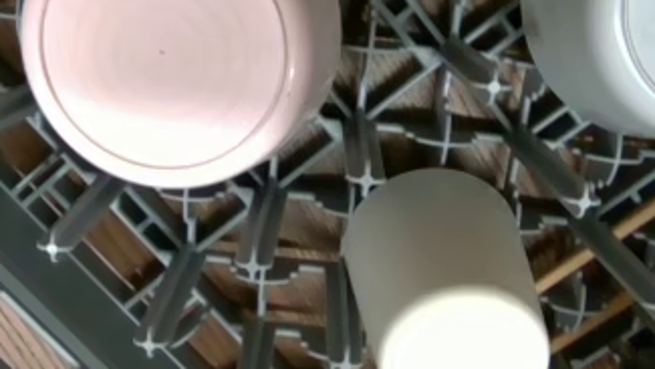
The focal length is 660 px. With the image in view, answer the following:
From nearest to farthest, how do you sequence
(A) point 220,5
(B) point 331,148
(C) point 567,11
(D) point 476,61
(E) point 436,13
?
(A) point 220,5 → (C) point 567,11 → (D) point 476,61 → (E) point 436,13 → (B) point 331,148

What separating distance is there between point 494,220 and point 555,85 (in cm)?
5.8

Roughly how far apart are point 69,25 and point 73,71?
15 mm

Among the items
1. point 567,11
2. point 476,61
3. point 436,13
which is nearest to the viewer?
point 567,11

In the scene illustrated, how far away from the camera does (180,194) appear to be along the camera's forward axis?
0.31 meters

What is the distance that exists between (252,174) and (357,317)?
0.268ft

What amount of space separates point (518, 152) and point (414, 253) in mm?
86

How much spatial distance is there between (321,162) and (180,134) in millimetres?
104

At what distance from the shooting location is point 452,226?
0.795ft

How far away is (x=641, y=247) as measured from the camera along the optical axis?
12.17 inches

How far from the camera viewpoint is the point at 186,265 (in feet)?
1.00

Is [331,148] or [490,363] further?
[331,148]

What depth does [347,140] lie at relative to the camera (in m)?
0.28

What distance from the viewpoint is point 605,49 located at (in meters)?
0.21

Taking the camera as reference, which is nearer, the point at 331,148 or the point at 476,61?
the point at 476,61

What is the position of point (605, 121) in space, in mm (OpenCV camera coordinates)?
(105, -24, 250)

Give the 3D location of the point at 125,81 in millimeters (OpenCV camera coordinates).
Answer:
(-65, -33, 209)

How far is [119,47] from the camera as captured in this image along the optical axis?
0.673ft

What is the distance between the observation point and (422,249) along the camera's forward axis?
23.3 centimetres

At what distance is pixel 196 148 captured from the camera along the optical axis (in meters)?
0.22

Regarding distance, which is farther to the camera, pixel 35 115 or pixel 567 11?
pixel 35 115

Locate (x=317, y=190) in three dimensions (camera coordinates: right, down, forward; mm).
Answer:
(-5, 2, 307)

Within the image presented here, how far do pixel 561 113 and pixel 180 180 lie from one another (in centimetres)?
17.3
